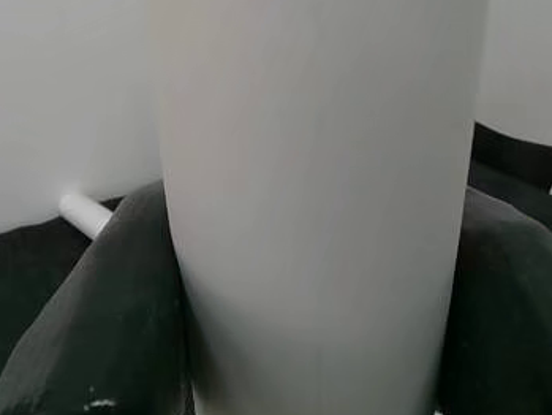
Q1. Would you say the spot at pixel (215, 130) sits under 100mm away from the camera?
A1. Yep

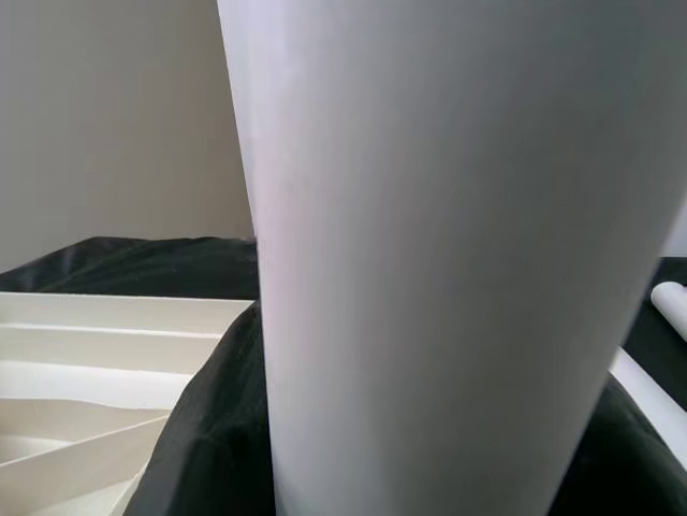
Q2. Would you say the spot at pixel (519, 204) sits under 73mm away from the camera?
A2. Yep

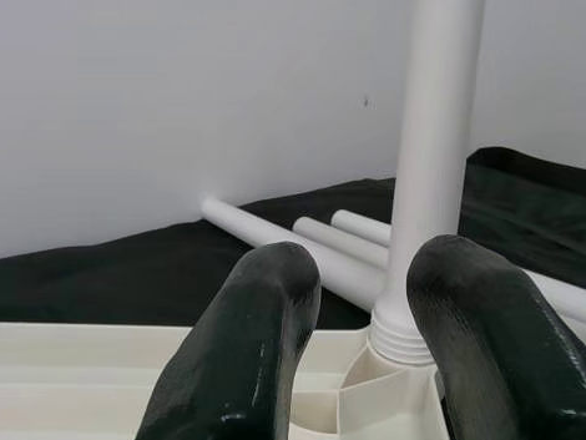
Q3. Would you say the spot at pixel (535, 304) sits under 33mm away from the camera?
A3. Nope

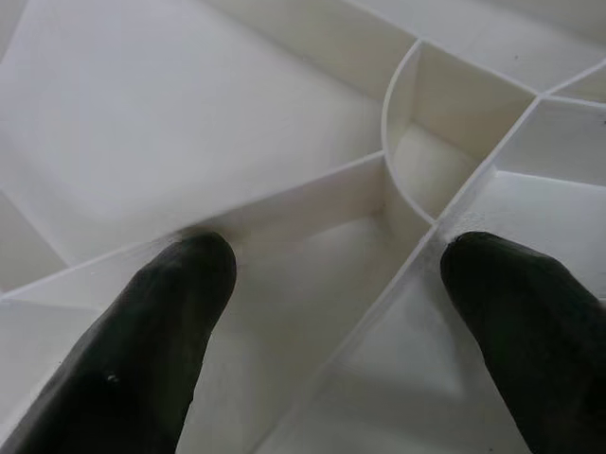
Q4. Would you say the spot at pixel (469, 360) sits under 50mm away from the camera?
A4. Nope

